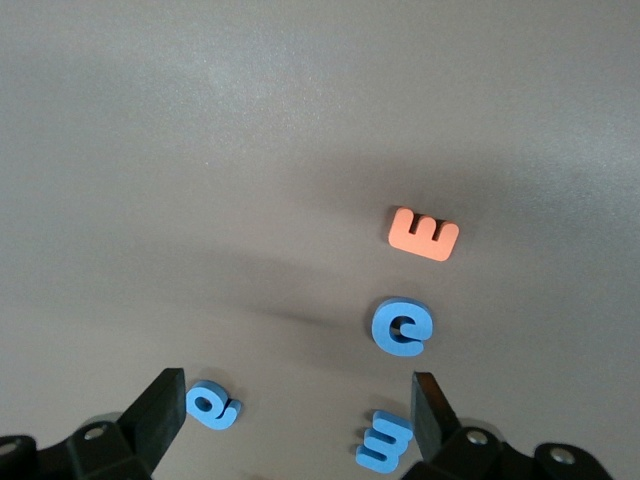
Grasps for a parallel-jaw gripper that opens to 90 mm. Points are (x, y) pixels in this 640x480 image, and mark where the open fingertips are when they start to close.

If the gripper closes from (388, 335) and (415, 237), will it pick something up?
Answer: No

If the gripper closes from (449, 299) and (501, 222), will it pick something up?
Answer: No

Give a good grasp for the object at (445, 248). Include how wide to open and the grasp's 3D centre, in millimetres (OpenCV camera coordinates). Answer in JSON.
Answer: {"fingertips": [[407, 270], [435, 193]], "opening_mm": 42, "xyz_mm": [50, -6, 198]}

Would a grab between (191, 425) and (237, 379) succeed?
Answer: Yes

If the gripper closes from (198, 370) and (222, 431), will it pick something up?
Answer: Yes

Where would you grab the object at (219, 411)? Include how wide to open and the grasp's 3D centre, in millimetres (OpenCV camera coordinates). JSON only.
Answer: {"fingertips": [[191, 422], [234, 380]], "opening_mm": 45, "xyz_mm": [-69, 98, 240]}

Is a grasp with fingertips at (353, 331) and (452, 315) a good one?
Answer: Yes

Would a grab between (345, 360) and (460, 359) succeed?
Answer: No

